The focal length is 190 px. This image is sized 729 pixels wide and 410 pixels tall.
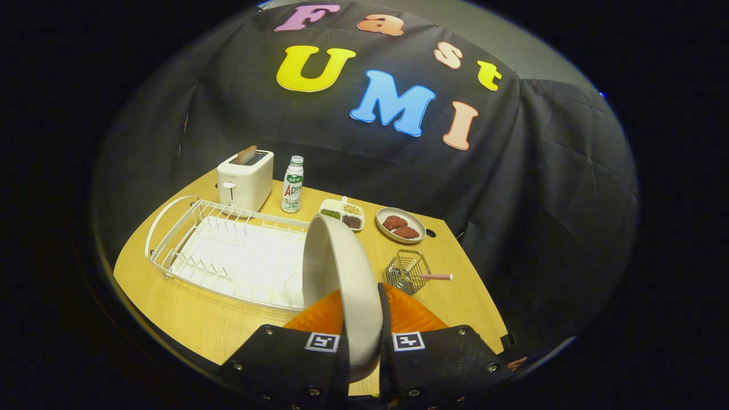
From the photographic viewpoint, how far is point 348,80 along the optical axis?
1.909 feet

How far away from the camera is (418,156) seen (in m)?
0.830

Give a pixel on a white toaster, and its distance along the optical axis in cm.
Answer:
[245,180], 37.7 cm

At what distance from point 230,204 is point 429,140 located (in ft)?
2.792

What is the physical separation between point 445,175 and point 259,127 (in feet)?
3.021

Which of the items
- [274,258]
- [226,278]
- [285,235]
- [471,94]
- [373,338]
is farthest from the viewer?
[471,94]

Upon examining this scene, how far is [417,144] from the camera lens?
0.798 m

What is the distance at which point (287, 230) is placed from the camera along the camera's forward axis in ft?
1.482

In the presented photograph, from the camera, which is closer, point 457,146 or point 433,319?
point 433,319

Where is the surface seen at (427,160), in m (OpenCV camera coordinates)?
(0.283, -0.291, 0.848)

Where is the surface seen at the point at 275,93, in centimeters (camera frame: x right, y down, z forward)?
(-38.5, -55.7, 53.8)

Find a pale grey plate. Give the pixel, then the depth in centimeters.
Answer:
(342,279), 9.5 centimeters

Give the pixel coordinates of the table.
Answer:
[193,319]

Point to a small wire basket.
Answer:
(407, 271)

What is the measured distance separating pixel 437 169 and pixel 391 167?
0.249m

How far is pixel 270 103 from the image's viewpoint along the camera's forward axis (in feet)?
1.831

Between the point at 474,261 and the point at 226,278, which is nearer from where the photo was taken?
the point at 226,278

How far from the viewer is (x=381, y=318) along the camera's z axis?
0.284 feet

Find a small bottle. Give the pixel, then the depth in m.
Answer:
(293, 185), 0.481 m

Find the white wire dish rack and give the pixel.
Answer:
(228, 250)

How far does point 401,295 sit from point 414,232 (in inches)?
20.65

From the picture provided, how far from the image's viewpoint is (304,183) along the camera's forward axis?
31.00 inches

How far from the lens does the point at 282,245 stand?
40.3 centimetres
